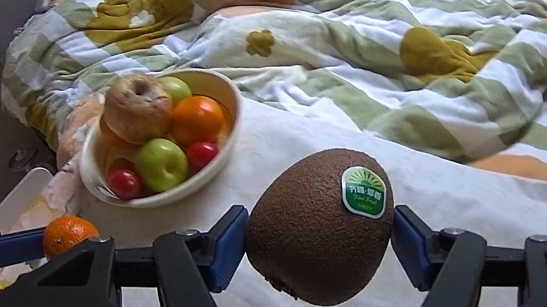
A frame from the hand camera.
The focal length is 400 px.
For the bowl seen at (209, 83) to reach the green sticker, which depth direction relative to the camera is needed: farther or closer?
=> closer
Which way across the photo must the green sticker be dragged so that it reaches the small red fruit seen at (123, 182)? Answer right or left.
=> left
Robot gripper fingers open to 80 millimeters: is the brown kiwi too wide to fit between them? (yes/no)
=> no
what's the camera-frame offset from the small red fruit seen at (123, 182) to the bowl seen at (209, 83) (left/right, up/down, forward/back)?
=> 50 millimeters right; 97 millimeters up; 122 millimeters forward
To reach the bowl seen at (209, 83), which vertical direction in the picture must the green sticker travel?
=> up
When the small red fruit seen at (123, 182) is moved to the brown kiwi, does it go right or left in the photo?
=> right
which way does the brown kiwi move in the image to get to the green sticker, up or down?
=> up
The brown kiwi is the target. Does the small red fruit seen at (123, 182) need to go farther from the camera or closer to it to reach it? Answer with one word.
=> closer
